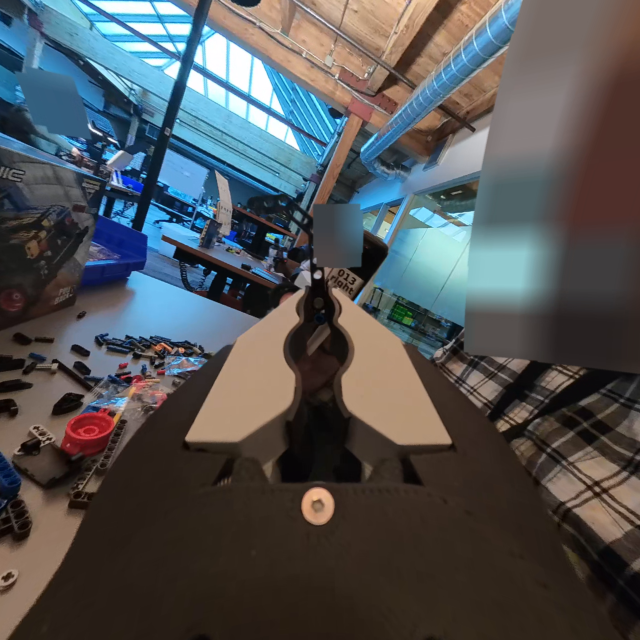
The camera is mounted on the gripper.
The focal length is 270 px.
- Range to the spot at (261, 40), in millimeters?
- approximately 3353 millimeters
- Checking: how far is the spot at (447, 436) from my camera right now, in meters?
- approximately 0.065 meters
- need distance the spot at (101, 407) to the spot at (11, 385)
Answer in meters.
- approximately 0.075 meters
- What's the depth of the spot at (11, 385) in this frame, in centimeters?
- approximately 23.5 centimeters
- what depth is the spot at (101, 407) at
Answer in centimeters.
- approximately 24.5 centimeters
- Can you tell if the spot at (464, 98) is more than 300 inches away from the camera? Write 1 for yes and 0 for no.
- 0
